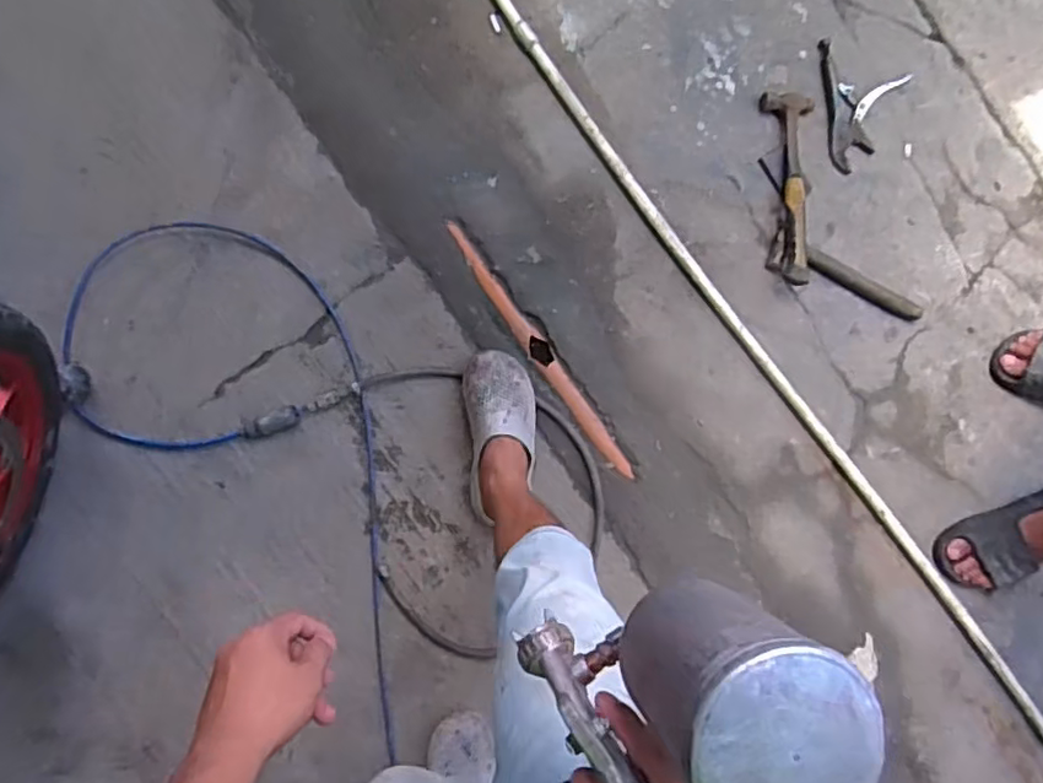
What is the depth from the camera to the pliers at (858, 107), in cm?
131.1
